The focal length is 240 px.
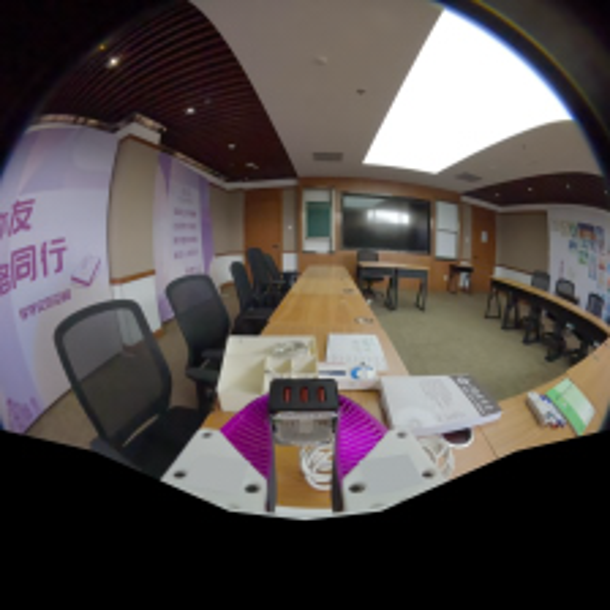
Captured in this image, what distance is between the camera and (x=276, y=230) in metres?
5.56

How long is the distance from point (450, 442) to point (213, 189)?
536.7 cm

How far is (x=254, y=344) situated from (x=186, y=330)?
2.409ft

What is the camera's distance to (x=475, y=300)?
454.0cm

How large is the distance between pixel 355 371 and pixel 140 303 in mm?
2671

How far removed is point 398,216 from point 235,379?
5695 millimetres

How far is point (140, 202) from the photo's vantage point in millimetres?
2068

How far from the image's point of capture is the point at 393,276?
366.5 cm

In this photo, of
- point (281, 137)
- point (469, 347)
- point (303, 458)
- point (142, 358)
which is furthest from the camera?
point (281, 137)

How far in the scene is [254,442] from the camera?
9.0cm

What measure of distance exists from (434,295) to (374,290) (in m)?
1.52

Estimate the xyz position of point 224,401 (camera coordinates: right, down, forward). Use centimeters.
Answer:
(-17.4, 21.0, 46.2)

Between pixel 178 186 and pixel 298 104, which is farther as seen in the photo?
pixel 178 186

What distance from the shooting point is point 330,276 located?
2.36m

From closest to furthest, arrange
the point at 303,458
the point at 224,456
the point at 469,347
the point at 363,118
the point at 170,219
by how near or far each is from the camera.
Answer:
1. the point at 224,456
2. the point at 303,458
3. the point at 363,118
4. the point at 469,347
5. the point at 170,219

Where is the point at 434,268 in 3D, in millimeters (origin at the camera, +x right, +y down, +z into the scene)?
(3304, -920, 5436)

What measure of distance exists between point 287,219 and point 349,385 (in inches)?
213.95

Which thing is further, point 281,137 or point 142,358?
point 281,137

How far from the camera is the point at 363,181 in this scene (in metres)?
4.98

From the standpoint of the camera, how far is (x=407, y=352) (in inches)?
92.59

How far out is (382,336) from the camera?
2.887 ft

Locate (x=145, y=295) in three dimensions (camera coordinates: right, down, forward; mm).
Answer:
(-1912, -103, 2386)
